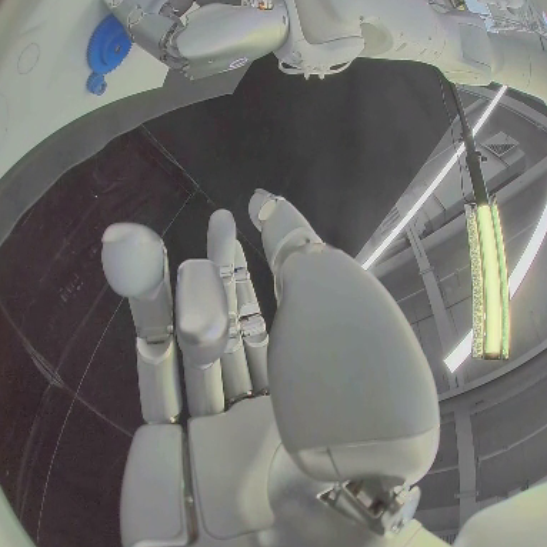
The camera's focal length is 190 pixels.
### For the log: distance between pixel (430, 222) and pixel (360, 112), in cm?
259.6 cm

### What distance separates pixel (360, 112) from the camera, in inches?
29.6 in

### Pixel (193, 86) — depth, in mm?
352 mm

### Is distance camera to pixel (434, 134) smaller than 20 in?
no

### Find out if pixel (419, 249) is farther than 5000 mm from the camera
no

